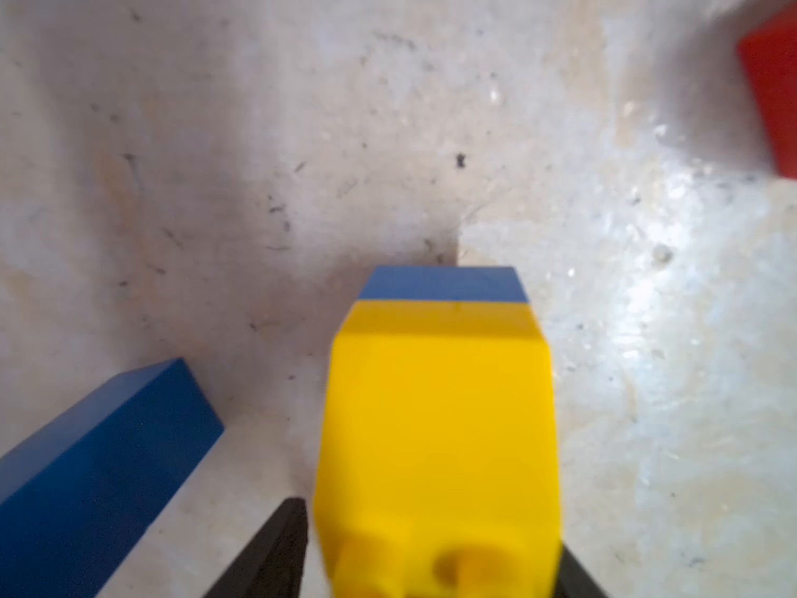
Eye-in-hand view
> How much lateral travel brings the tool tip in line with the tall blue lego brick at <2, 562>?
Left: 8.2 cm
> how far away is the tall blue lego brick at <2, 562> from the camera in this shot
7.3 cm
